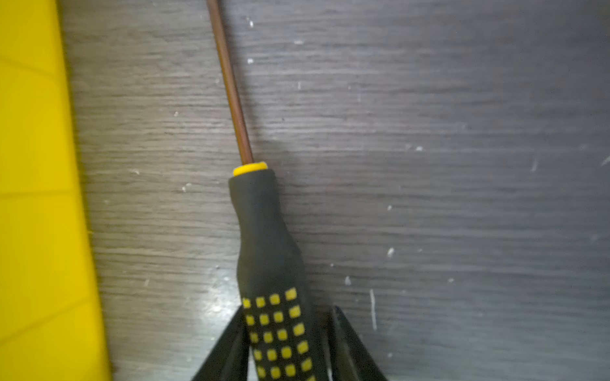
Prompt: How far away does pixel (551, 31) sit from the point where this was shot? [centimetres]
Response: Close to 8.2 cm.

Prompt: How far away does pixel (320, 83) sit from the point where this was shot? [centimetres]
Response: Close to 8.9 cm.

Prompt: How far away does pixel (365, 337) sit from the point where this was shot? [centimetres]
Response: Close to 9.6 cm.

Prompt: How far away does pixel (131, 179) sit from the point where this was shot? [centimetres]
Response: Close to 9.8 cm.

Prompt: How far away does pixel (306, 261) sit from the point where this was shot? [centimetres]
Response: Close to 9.5 cm.

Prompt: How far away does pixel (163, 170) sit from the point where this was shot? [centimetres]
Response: Close to 9.6 cm.

